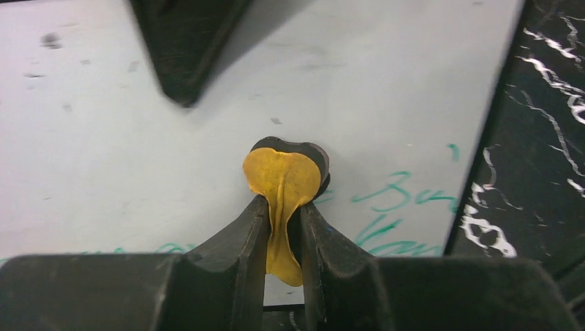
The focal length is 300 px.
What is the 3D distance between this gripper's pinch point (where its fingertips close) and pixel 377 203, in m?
0.053

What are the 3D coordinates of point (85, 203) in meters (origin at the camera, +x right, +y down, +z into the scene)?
(-0.110, 0.019, 0.161)

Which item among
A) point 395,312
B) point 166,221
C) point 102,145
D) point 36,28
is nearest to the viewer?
point 395,312

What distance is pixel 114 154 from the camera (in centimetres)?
14.3

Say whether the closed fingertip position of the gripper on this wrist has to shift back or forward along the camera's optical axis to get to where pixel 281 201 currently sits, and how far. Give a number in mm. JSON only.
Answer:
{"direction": "back", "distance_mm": 26}

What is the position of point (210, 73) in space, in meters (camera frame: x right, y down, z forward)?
(-0.031, -0.039, 0.121)

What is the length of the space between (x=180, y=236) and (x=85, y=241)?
59 millimetres

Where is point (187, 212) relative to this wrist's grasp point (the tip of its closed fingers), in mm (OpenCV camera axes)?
(-53, 6, 16)

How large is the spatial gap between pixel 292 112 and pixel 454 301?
0.110 metres

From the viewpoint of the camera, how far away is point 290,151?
0.123m

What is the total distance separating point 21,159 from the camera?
0.475 feet

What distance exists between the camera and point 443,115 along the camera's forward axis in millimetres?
132

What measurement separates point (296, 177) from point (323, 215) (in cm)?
5.4

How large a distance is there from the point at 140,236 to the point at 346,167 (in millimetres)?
126

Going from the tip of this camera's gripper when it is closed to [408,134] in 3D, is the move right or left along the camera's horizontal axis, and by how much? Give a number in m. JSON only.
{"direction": "right", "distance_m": 0.059}

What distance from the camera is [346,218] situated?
16.9cm

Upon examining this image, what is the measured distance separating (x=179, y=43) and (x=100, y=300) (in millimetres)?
98

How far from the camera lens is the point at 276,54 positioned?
0.117 meters

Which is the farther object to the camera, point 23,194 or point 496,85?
point 23,194

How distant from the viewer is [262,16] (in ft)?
0.361

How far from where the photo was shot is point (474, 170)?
150 millimetres

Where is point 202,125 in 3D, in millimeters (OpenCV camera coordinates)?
(-38, -19, 135)

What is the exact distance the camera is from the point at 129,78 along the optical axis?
122mm

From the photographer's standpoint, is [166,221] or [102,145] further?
[166,221]

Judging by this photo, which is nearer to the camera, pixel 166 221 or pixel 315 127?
pixel 315 127

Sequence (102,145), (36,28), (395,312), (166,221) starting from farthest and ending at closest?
(166,221) → (102,145) → (36,28) → (395,312)

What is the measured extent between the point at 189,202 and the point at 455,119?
0.138 m
